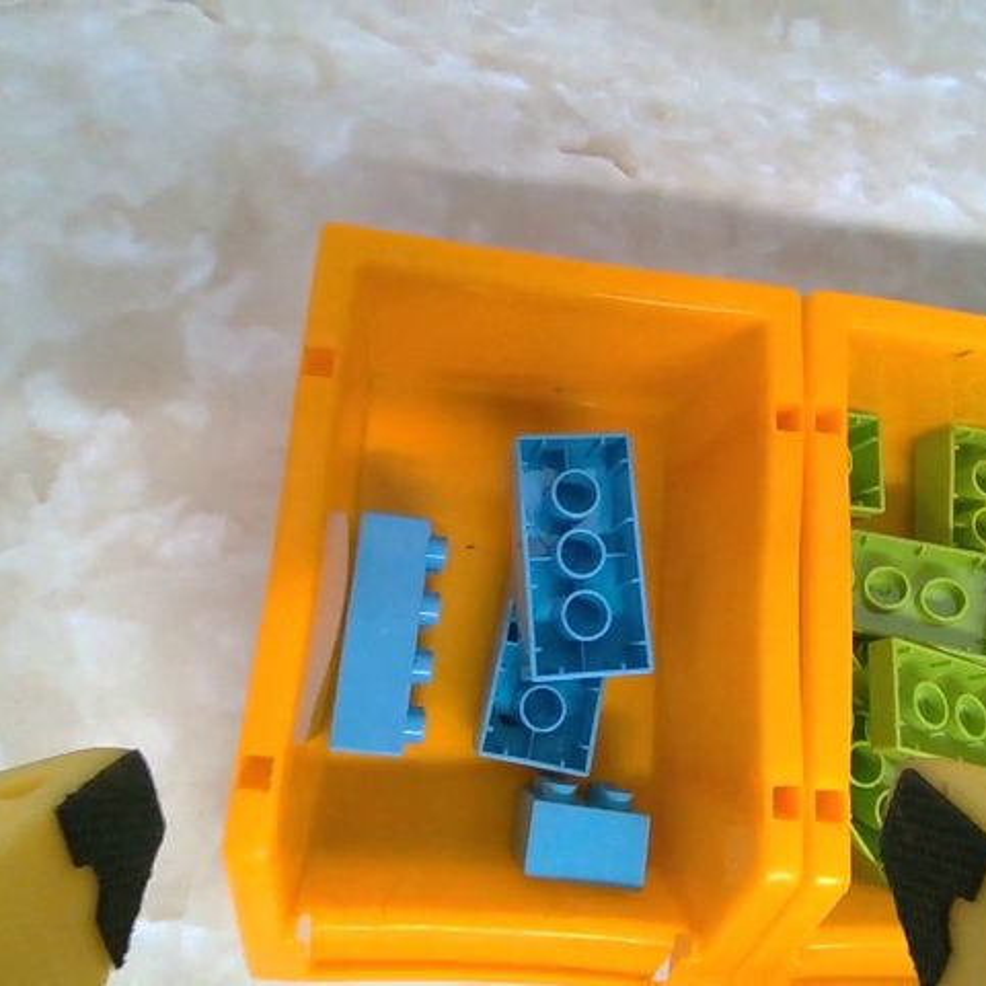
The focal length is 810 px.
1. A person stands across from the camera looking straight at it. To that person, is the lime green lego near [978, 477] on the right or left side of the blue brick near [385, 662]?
left
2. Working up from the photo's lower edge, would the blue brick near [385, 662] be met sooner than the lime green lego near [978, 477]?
yes
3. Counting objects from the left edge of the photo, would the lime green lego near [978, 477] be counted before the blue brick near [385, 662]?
no
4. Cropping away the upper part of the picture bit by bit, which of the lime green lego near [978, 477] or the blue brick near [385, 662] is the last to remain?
the blue brick
